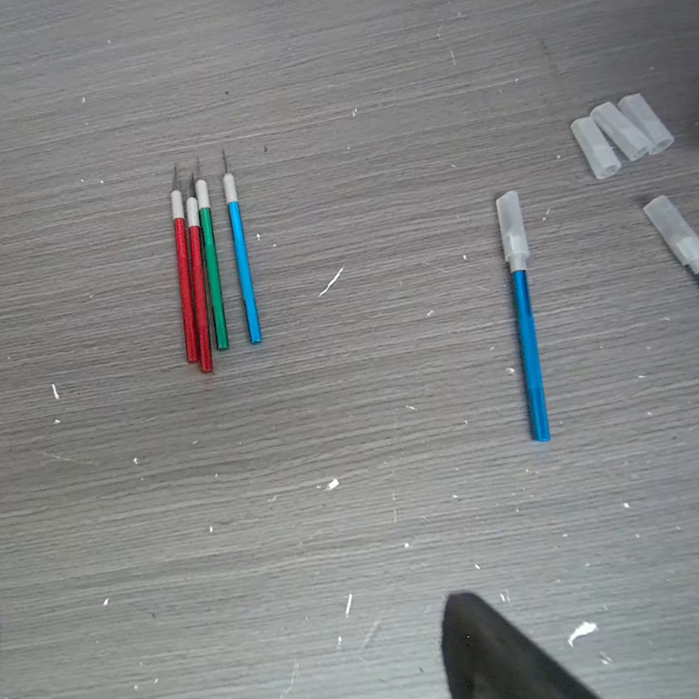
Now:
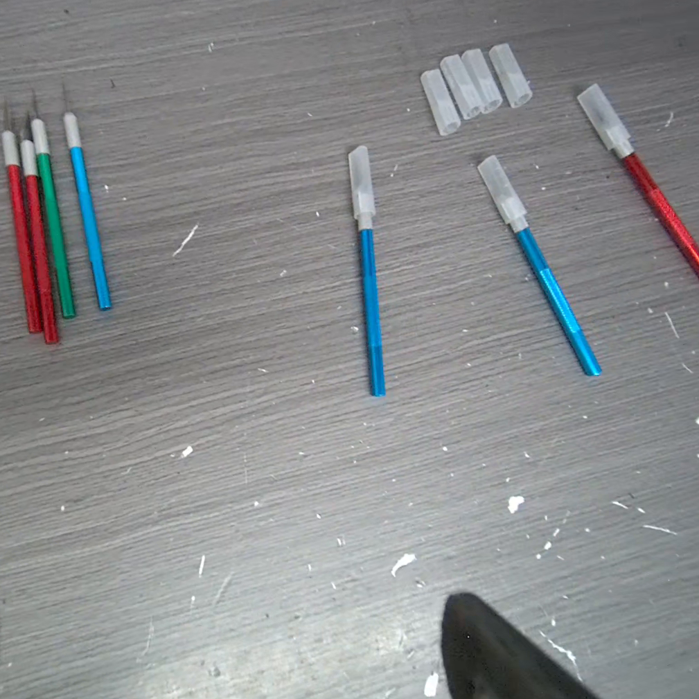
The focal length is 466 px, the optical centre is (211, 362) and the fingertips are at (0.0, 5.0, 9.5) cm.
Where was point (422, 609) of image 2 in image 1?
[611, 691]
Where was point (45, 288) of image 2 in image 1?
[202, 323]
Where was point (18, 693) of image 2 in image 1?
out of view
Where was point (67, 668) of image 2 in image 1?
[211, 694]
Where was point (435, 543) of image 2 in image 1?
[621, 614]
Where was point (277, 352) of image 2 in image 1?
[426, 391]
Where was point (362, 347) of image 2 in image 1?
[520, 389]
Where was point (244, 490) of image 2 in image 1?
[393, 529]
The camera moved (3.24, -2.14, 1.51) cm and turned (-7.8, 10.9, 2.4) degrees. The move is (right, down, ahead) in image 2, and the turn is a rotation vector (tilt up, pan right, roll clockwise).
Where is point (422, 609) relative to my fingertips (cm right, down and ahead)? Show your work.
Match in image 1: (611, 691)
Lens distortion: small
Corrected for the turn = (611, 691) rotated by (7.8, -10.9, -2.4) degrees = (465, 559)
Disparity in y = 559 − 609 = -50 px
Pixels from centre = 559 − 362 = 197 px
Depth = (focal length × move down − pixels from centre × move ahead) / disparity = (466 × (-2.14) − 197 × 1.51) / (-50) = (-997.24 − 297.47) / (-50) = -1294.71 / (-50) = 25.9 cm
Right of the camera ≈ 11.7 cm
Down from the camera ≈ 12.8 cm
Offset = (right, down, depth) − fingertips = (11.7, 12.8, 25.9) − (0.0, 5.0, 9.5) = (11.7, 7.8, 16.4) cm
Between the fingers? no
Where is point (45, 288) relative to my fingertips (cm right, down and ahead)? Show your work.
Match in image 1: (202, 323)
Lens distortion: small
Corrected for the turn = (202, 323) rotated by (7.8, -10.9, -2.4) degrees = (108, 258)
Disparity in x = 108 − 45 = 63 px
Pixels from centre = 108 − 211 = -103 px
Depth = (focal length × move right − pixels from centre × move ahead) / disparity = (466 × 3.24 − (-103) × 1.51) / 63 = (1509.84 − (-155.53)) / 63 = 1665.37 / 63 = 26.4 cm
Right of the camera ≈ -9.5 cm
Down from the camera ≈ -3.9 cm
Offset = (right, down, depth) − fingertips = (-9.5, -3.9, 26.4) − (0.0, 5.0, 9.5) = (-9.5, -8.9, 16.9) cm
Between the fingers? no
